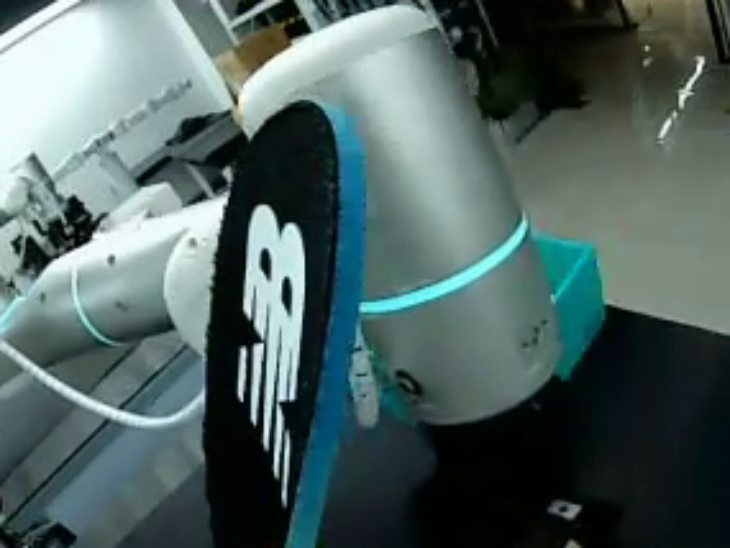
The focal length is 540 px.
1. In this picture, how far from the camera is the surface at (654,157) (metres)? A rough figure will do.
The surface at (654,157) lies at roughly 2.6 m from the camera.
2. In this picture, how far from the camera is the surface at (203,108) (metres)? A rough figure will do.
The surface at (203,108) lies at roughly 4.8 m from the camera.
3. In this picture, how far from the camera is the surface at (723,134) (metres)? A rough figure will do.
The surface at (723,134) lies at roughly 2.5 m from the camera.
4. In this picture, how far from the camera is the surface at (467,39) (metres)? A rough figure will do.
The surface at (467,39) lies at roughly 3.2 m from the camera.
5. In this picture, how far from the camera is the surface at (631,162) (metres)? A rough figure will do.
The surface at (631,162) lies at roughly 2.6 m from the camera.
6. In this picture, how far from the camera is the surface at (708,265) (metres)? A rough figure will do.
The surface at (708,265) lies at roughly 1.8 m from the camera.
